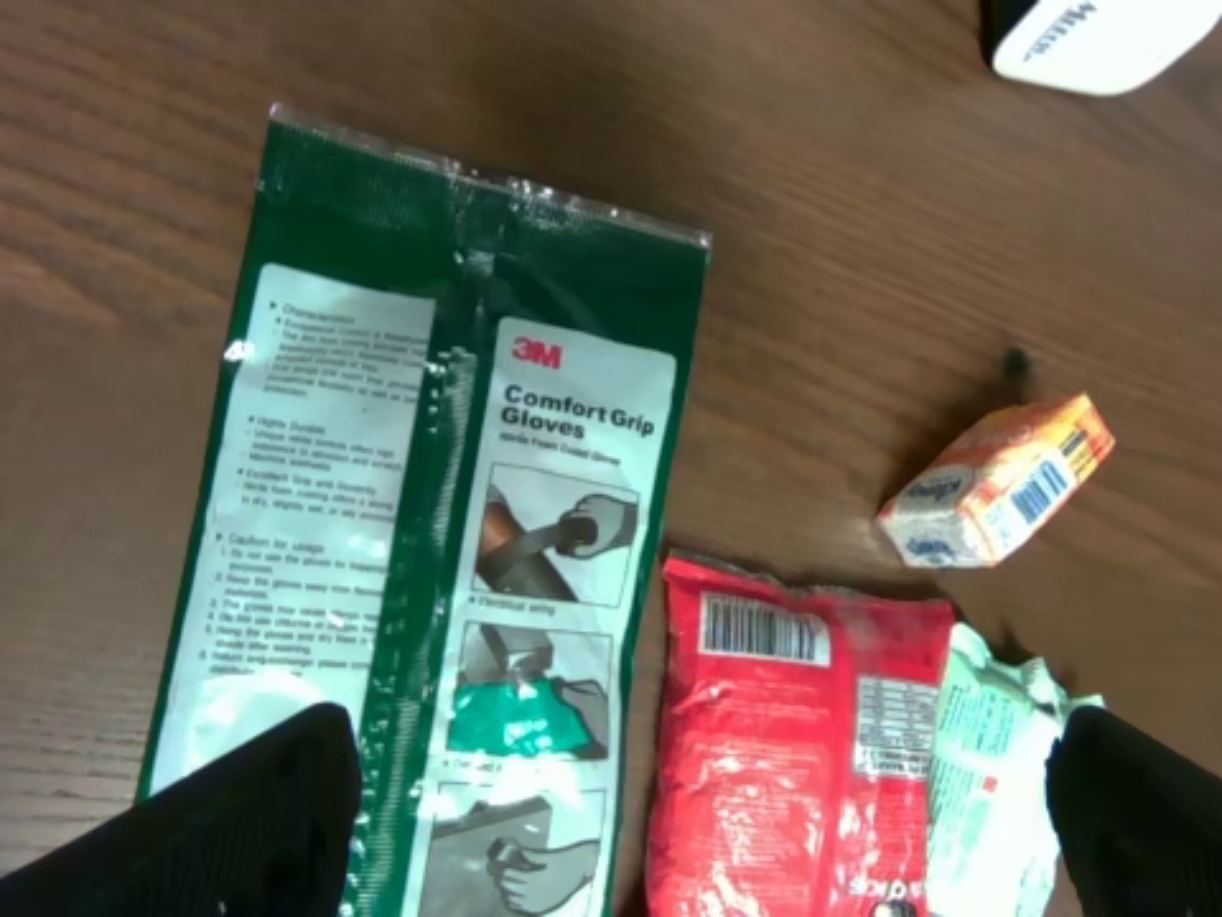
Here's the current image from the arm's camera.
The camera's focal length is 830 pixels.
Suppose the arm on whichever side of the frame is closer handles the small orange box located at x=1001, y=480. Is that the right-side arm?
yes
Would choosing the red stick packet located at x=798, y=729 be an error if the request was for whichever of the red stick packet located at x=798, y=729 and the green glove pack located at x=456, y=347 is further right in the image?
no
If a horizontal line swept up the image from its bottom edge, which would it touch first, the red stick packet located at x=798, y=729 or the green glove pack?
the red stick packet
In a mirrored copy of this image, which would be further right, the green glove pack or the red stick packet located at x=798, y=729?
the green glove pack
